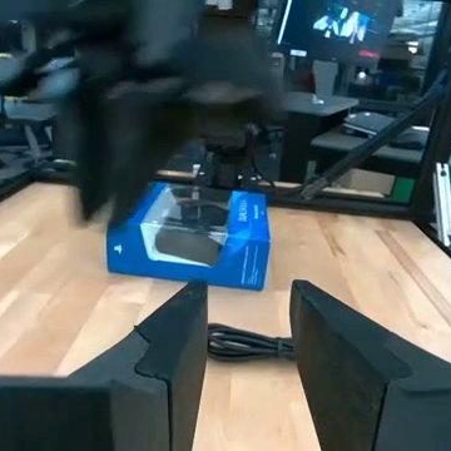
[INFO] the blue box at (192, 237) distance to camera (millimeters): 455
[INFO] required lateral move for the blue box: left
